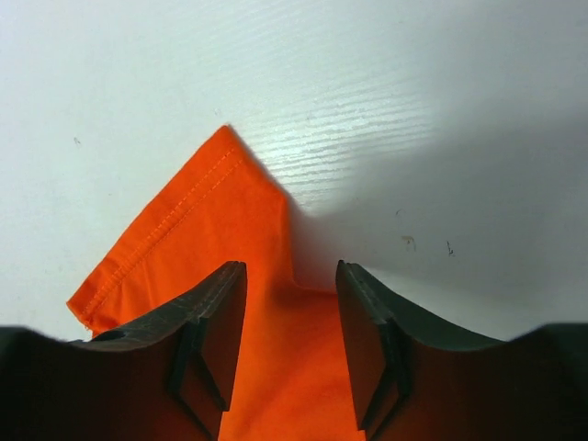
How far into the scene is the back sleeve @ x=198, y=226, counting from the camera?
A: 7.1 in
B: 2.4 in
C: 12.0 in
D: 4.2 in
A
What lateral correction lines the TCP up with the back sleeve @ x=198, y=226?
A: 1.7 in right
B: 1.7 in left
B
